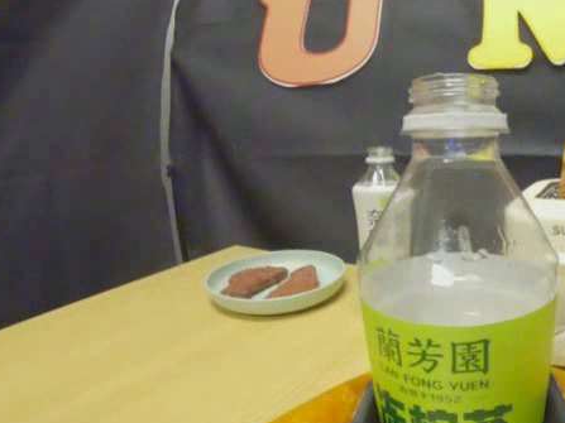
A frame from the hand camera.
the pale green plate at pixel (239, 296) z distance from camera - 584 millimetres
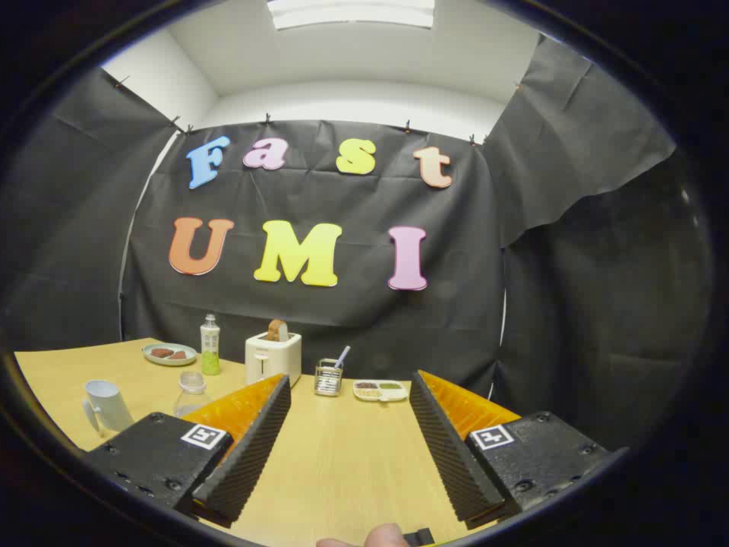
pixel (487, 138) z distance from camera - 1023 millimetres
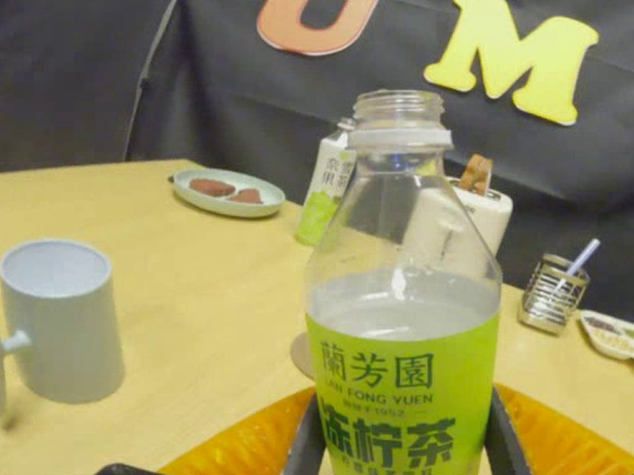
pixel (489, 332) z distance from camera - 110 millimetres
